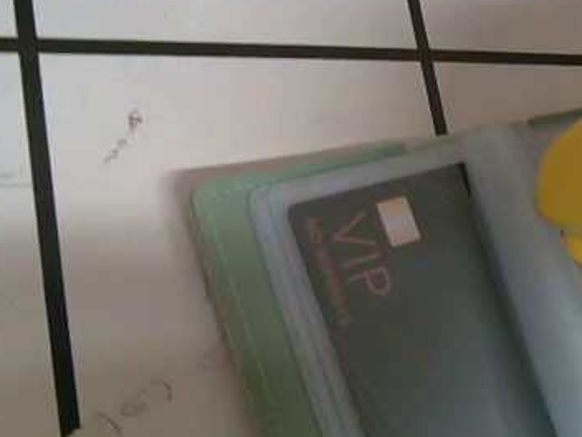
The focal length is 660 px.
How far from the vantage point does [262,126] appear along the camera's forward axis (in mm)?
161

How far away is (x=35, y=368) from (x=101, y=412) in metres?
0.016

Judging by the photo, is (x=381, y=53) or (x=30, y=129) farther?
(x=381, y=53)

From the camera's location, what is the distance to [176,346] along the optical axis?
0.140m

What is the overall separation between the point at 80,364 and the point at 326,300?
53 mm

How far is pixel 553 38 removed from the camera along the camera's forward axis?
19.9cm

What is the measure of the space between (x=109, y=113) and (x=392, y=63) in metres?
0.075

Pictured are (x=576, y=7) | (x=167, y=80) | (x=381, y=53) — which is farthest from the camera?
(x=576, y=7)

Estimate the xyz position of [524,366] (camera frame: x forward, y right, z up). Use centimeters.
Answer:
(15.4, 5.8, -3.6)

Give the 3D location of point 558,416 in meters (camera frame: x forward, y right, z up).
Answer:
(0.144, 0.062, -0.046)

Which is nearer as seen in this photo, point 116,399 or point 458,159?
point 116,399

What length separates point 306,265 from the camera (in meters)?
0.147

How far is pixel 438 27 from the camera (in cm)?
18.6

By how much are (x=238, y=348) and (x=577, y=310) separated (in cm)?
7.8

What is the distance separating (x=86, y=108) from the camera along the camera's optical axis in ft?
0.490

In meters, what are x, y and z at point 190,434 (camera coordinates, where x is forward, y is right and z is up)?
(0.136, -0.021, -0.045)

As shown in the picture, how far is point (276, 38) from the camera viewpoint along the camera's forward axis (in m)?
0.169

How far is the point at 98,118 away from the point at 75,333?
47 millimetres

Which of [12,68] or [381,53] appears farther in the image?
[381,53]

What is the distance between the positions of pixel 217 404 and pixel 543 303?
78 millimetres

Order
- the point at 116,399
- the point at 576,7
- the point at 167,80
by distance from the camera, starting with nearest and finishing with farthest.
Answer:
1. the point at 116,399
2. the point at 167,80
3. the point at 576,7

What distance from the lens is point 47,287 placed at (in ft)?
0.446

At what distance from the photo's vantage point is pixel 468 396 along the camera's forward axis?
0.149m
